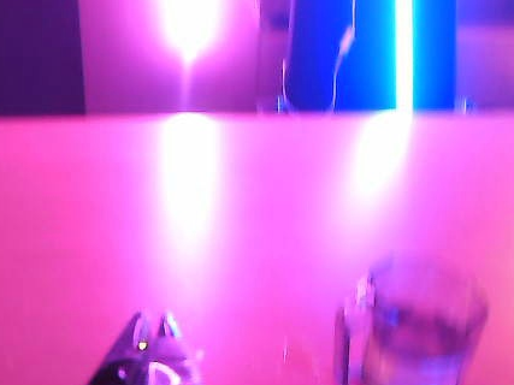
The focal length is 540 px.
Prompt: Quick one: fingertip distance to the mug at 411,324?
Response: 351 mm.

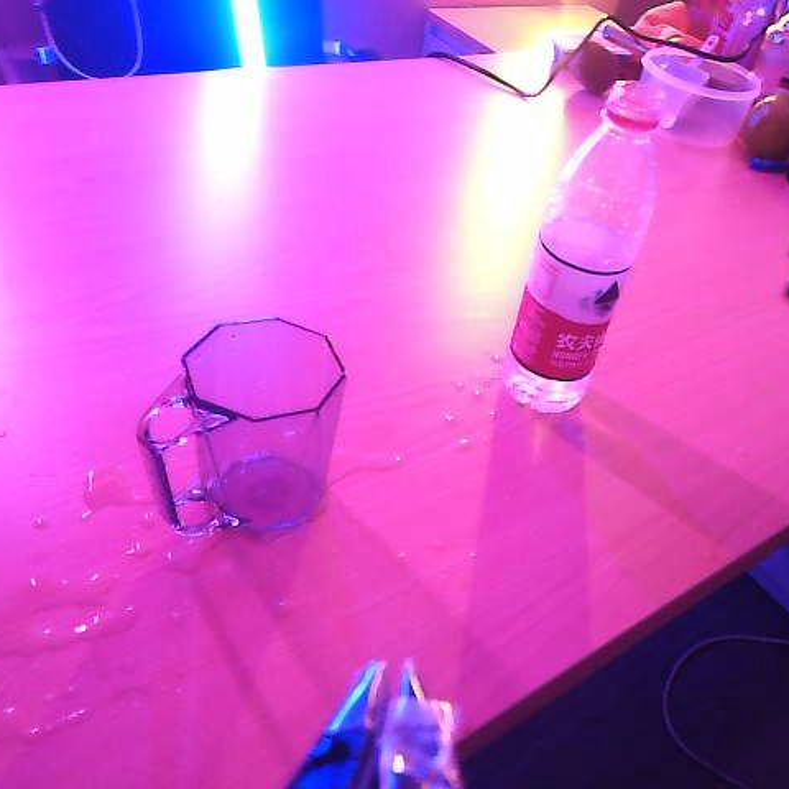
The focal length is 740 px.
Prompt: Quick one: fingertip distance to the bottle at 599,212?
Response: 405 mm.

